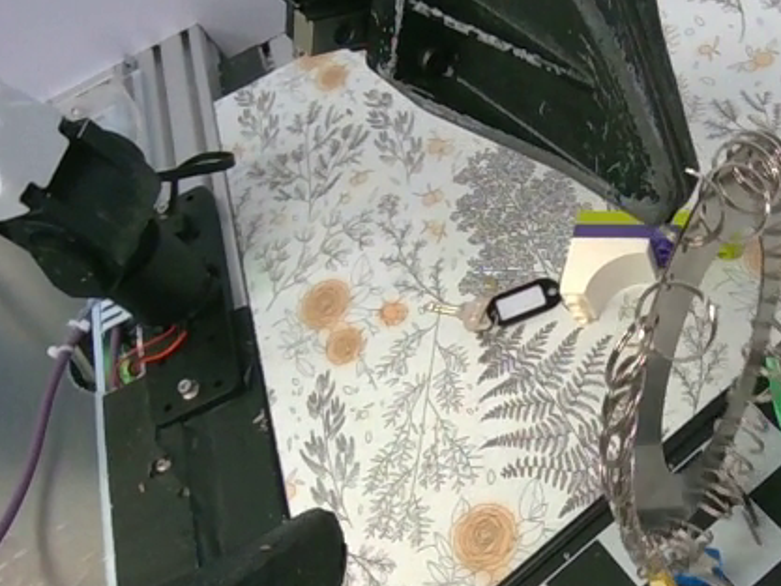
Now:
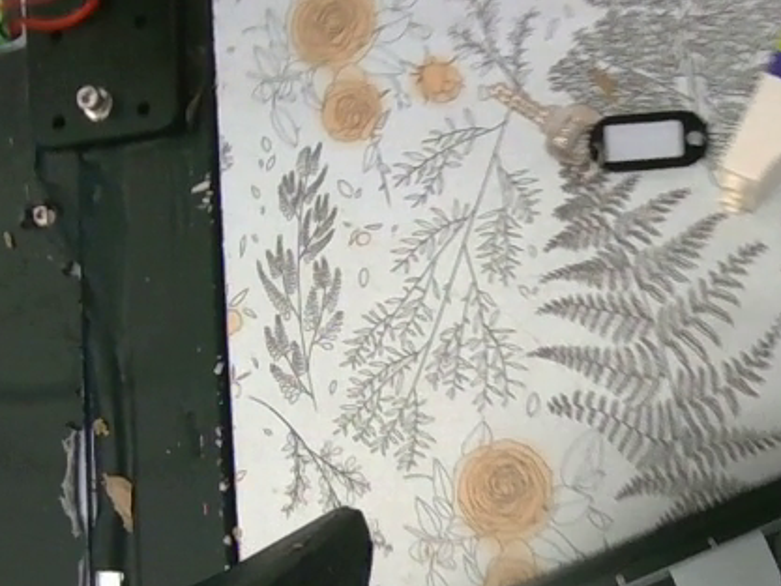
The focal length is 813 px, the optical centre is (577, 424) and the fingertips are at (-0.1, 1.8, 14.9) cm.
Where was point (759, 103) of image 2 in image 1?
[571, 255]
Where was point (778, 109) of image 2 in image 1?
[583, 254]
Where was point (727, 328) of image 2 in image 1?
[602, 390]
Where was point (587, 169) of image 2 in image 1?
[492, 330]
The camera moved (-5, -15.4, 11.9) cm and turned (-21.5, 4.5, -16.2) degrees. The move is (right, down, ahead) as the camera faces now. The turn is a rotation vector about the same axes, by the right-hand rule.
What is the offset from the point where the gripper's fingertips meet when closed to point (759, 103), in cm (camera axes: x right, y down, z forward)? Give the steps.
Same point in image 1: (571, 255)
Lens distortion: small
Corrected for the turn = (571, 255) rotated by (21.5, -4.5, 16.2) degrees = (605, -108)
Shift in y = -108 - 103 = -211 px
Pixels from centre = -108 - 424 = -532 px
Depth = (focal length * move down - pixels from centre * move ahead) / shift = (813 * (-15.4) - (-532) * 11.9) / (-211) = (-12520.2 - (-6330.8)) / (-211) = -6189.4 / (-211) = 29.3 cm
Right of the camera = (x - centre x) * depth / focal length = (759 - 577) * 29.3 / 813 = 6.6 cm
Down from the camera = (y - centre y) * depth / focal length = (103 - 424) * 29.3 / 813 = -11.6 cm
From the fingertips = (right, down, depth) - fingertips = (6.6, -11.6, 29.3) - (-0.1, 1.8, 14.9) = (6.7, -13.4, 14.4) cm
Would the fingertips close on that exact spot? no
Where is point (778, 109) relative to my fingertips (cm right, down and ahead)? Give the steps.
Same point in image 1: (583, 254)
Lens distortion: small
Corrected for the turn = (583, 254) rotated by (21.5, -4.5, 16.2) degrees = (618, -105)
Shift in y = -105 - 109 = -214 px
Pixels from centre = -105 - 424 = -529 px
Depth = (focal length * move down - pixels from centre * move ahead) / shift = (813 * (-15.4) - (-529) * 11.9) / (-214) = (-12520.2 - (-6295.1)) / (-214) = -6225.1 / (-214) = 29.1 cm
Right of the camera = (x - centre x) * depth / focal length = (778 - 577) * 29.1 / 813 = 7.2 cm
Down from the camera = (y - centre y) * depth / focal length = (109 - 424) * 29.1 / 813 = -11.3 cm
From the fingertips = (right, down, depth) - fingertips = (7.2, -11.3, 29.1) - (-0.1, 1.8, 14.9) = (7.3, -13.1, 14.2) cm
Would the fingertips close on that exact spot? no
